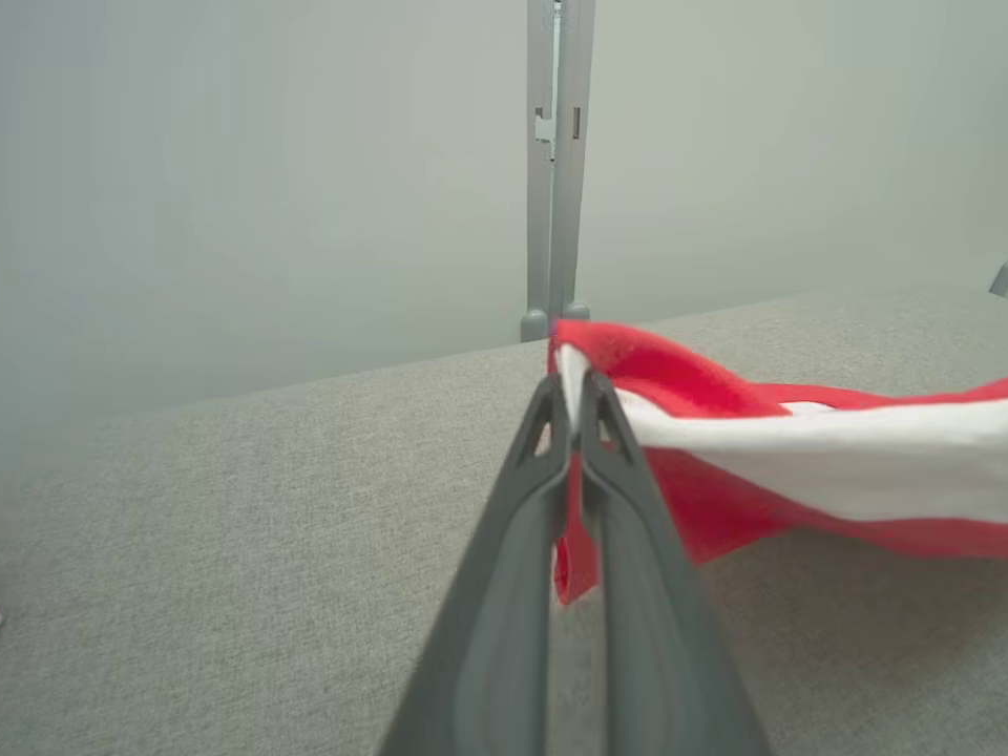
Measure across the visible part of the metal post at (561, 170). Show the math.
Actual span: about 7.3 cm
Edges: (527, 170), (584, 171)
Apparent span = sqrt((584 - 527)^2 + (171 - 170)^2) = 57 px
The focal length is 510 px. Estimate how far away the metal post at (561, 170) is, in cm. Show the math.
Distance = focal length * actual span / apparent span = 510 * 7.3 / 57 = 65.3 cm
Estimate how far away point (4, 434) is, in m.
0.541
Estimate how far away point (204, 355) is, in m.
0.588
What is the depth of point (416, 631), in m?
0.207
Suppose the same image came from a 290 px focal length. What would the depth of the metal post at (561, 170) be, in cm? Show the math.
Distance = focal length * actual span / apparent span = 290 * 7.3 / 57 = 37.1 cm
